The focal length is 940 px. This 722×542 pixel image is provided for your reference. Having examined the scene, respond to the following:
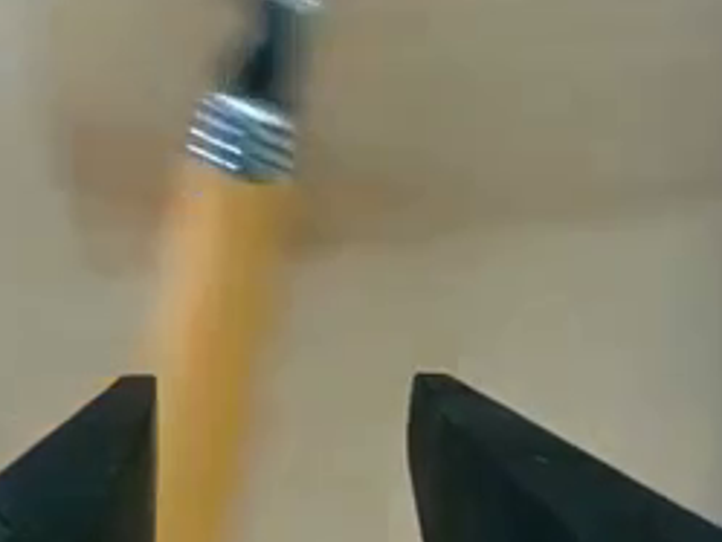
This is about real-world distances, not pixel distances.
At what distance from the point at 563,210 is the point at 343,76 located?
0.038 meters

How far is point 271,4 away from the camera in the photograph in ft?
0.414

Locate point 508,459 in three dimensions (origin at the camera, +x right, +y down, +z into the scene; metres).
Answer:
(0.012, 0.017, 0.086)

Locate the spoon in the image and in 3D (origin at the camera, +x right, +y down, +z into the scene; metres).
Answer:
(230, 279), at (-0.020, 0.001, 0.137)

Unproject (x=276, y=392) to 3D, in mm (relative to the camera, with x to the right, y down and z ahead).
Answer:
(-14, 20, 152)

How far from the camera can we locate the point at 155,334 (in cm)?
14.3

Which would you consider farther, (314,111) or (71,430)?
(314,111)

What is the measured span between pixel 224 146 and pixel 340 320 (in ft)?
0.115

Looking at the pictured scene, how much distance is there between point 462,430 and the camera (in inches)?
3.63

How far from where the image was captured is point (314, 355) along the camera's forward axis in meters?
0.150

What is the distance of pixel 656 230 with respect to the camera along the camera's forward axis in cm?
14.6

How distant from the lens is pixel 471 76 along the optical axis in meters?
0.134

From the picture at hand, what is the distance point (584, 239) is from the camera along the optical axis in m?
0.146

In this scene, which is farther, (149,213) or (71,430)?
(149,213)

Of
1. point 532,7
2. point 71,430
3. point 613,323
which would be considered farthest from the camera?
point 613,323

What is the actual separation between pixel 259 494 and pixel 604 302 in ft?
0.209

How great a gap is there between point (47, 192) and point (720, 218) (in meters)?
0.099

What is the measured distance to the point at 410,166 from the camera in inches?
5.45
